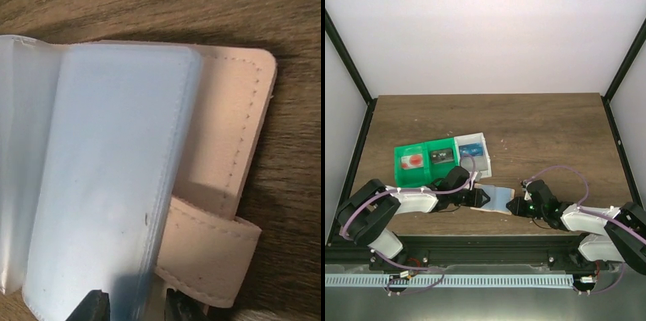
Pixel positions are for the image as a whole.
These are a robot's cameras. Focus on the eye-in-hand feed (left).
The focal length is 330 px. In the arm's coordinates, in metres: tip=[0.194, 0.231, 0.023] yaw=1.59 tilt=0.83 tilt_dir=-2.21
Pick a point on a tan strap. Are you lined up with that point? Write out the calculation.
Tan strap: pixel (210, 251)
Going straight down, the gripper lands at: (137, 310)
Offset right in the image ≈ 0.023 m
Offset up in the image ≈ 0.020 m
Image right, in the arm's axes = (cos(yaw), sin(yaw)) = (cos(1.59), sin(1.59)) = (-0.019, 1.000)
Image up, in the arm's axes = (-sin(yaw), cos(yaw)) = (-1.000, -0.019)
Move = offset right · image right + offset up · image up = 0.023 · (-0.019, 1.000) + 0.020 · (-1.000, -0.019) = (-0.020, 0.023) m
New position = tip + move = (0.194, 0.231) + (-0.020, 0.023) = (0.174, 0.254) m
Length of the move = √((-0.020)² + 0.023²) = 0.030 m
Lined up (within 0.02 m)? 0.030 ≥ 0.02, so no
